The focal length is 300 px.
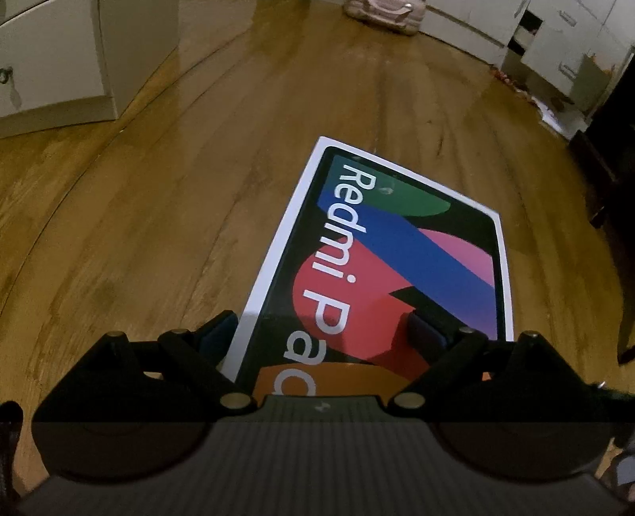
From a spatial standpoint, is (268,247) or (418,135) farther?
(418,135)

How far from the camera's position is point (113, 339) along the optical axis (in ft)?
0.26

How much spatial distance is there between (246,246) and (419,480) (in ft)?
0.77

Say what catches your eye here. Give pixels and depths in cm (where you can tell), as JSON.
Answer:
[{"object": "pink bag", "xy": [385, 12], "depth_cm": 70.4}, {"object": "flat white Redmi Pad box", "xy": [397, 258]}, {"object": "wooden floor", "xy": [139, 237], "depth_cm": 23.3}]

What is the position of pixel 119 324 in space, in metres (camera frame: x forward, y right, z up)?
(0.190, -0.160, -0.061)

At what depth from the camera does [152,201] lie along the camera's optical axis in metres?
0.26

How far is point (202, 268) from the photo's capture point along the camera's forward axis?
233 millimetres

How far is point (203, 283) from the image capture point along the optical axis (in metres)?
0.23

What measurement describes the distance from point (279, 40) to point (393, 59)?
272mm

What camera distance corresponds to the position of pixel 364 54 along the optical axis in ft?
1.88

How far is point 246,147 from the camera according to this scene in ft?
1.05

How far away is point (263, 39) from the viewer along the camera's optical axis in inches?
20.38

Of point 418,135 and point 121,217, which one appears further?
point 418,135

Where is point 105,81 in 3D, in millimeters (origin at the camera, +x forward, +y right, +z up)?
(248, -263, 201)

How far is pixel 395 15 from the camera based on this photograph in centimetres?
70.8

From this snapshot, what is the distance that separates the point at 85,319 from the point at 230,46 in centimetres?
54.8

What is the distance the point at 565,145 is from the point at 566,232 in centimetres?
53.5
